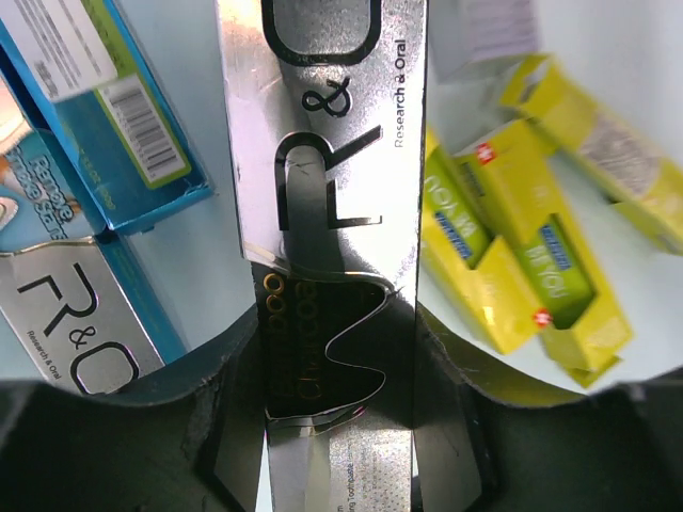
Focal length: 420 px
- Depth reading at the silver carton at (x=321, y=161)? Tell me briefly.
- About 9.9 cm from the camera.
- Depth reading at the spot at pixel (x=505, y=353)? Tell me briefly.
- About 24.2 cm from the camera.
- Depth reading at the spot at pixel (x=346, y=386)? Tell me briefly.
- About 11.8 cm from the camera.
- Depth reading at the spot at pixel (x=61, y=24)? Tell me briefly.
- About 16.7 cm from the camera.
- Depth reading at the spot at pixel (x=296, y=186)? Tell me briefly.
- About 10.0 cm from the camera.
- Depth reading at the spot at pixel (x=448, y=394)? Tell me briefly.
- About 8.2 cm from the camera.
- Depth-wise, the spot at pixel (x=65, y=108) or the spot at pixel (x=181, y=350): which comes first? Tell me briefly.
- The spot at pixel (x=65, y=108) is the nearer one.
